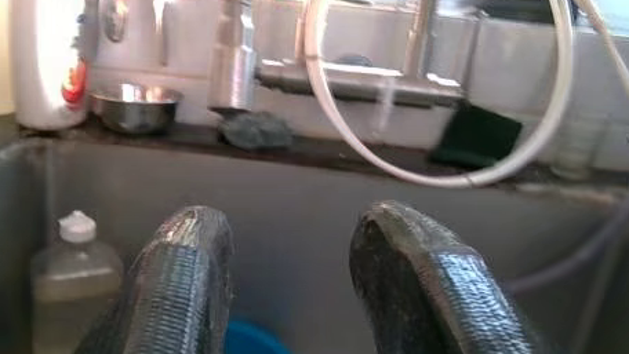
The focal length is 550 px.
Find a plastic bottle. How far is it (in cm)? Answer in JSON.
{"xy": [47, 6], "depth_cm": 46.4}
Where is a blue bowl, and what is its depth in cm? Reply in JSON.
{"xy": [246, 343], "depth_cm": 53.3}
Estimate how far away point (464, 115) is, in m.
0.528
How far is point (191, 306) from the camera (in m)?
0.065
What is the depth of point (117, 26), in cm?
51.5
